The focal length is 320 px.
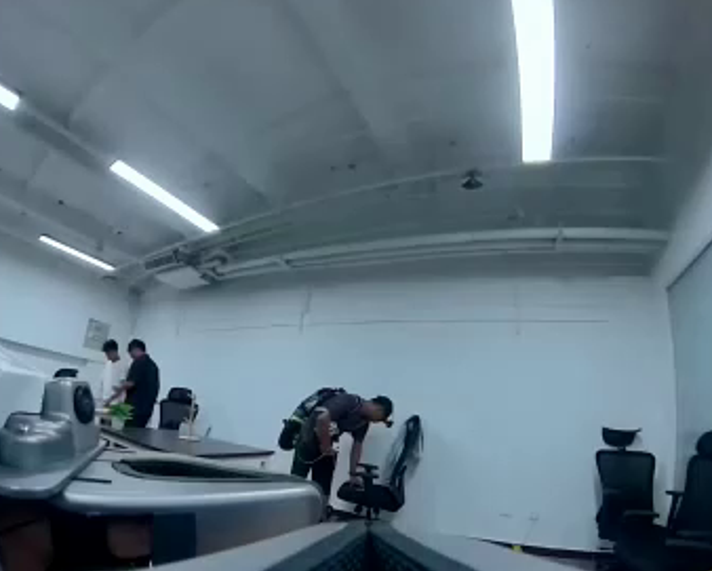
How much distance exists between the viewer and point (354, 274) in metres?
3.61

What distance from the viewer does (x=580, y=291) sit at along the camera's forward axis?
2483 millimetres

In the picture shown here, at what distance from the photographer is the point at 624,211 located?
96.13 inches

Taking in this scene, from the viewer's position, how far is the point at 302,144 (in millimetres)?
3023

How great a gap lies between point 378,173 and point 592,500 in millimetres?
3530

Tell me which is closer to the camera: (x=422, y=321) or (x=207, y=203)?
(x=422, y=321)

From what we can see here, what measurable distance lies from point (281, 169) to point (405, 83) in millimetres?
1514

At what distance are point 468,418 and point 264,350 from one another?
2522 millimetres

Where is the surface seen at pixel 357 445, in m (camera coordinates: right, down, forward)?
(-0.003, 1.361, 2.481)

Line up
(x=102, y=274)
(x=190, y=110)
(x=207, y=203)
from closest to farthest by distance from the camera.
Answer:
(x=190, y=110)
(x=207, y=203)
(x=102, y=274)

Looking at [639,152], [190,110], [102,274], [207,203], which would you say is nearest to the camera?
[639,152]

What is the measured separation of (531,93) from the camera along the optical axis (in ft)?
5.08

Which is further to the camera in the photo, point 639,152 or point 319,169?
point 319,169

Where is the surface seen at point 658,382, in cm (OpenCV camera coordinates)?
(245.8, 62.9, 187.0)

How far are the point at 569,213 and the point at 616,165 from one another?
642 mm

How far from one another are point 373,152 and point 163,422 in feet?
13.91

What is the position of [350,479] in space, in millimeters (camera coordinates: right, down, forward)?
(-64, 1659, 2399)

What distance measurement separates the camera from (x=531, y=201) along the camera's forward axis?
2.77m

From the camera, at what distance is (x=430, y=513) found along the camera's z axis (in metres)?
2.26

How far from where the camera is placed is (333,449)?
225.9 cm

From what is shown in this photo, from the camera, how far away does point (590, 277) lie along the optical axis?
2.49 meters

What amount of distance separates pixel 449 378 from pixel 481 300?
79.1cm

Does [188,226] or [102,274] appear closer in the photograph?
[188,226]
